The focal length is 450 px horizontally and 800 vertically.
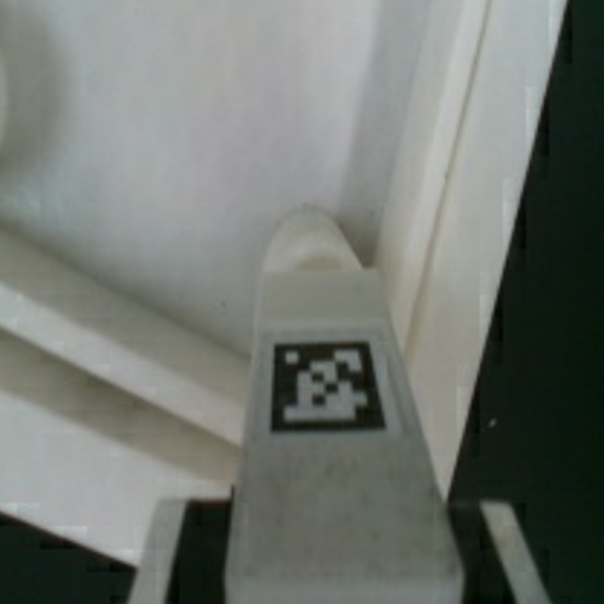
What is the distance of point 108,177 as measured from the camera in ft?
0.476

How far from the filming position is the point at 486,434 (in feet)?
0.574

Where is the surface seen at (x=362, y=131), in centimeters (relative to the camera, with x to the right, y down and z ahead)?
(2.0, -3.2, 15.1)

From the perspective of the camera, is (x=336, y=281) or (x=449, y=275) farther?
(x=449, y=275)

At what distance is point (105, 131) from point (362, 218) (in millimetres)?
84

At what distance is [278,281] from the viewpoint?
0.106 meters

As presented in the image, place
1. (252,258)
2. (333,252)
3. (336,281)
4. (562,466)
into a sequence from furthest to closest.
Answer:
(562,466)
(252,258)
(333,252)
(336,281)

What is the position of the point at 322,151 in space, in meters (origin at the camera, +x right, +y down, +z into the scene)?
(0.007, -0.028, 0.151)

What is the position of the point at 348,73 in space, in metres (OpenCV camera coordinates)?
(0.015, -0.042, 0.148)

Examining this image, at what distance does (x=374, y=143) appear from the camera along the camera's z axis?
15.2cm

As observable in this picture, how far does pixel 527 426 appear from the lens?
177 millimetres

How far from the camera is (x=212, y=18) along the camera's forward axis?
0.141 m

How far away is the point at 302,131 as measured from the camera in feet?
0.490

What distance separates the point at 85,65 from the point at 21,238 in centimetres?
3.7

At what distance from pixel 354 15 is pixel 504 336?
8.6 centimetres

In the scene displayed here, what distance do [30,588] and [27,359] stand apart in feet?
0.187

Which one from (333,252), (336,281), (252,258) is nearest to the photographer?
(336,281)

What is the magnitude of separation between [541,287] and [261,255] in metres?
0.103

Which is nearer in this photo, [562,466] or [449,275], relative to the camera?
[449,275]

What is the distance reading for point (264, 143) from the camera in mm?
149

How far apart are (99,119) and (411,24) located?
10.1cm

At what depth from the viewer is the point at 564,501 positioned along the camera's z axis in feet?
0.603
